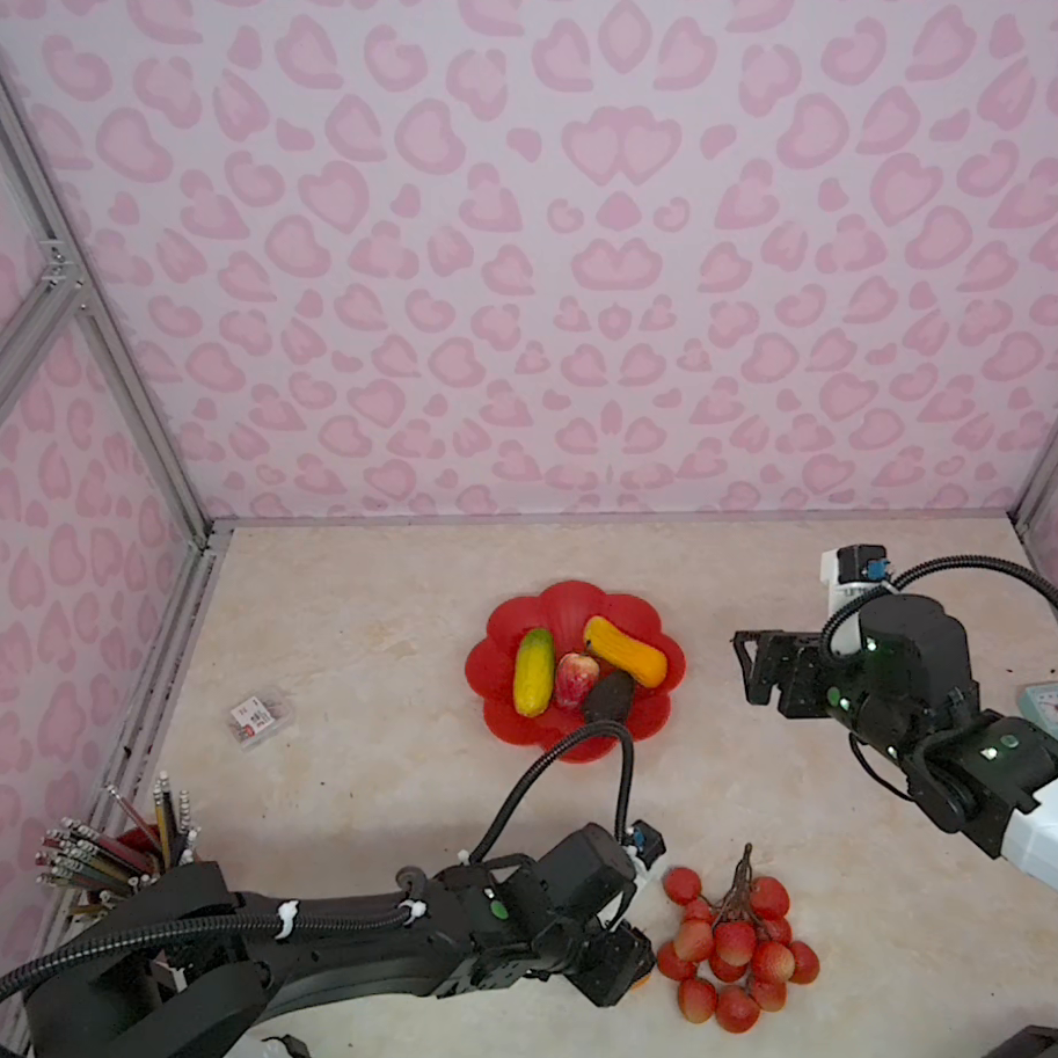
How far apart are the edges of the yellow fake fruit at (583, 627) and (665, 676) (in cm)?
11.5
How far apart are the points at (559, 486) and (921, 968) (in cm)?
73.7
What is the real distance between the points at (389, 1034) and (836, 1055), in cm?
41.5
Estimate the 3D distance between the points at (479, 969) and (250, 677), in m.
0.587
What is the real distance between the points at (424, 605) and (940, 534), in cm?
72.4
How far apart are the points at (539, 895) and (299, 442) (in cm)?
75.1
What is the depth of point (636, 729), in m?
0.961
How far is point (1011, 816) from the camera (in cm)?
53.5
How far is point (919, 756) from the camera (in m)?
0.585
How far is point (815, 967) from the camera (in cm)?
81.4
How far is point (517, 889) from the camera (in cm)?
66.9
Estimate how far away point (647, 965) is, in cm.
80.5
